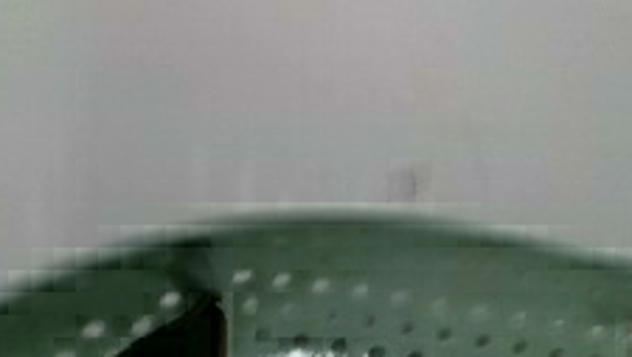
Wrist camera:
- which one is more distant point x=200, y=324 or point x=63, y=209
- Point x=63, y=209
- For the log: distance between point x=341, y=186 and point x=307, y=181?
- Approx. 0.8 cm
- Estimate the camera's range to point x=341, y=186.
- Approx. 19.3 cm
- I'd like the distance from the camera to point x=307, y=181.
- Approx. 19.2 cm
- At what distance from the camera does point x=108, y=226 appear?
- Approx. 19.3 cm
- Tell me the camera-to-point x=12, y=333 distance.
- Approx. 19.4 cm
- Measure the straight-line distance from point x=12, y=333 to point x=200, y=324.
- Approx. 7.3 cm
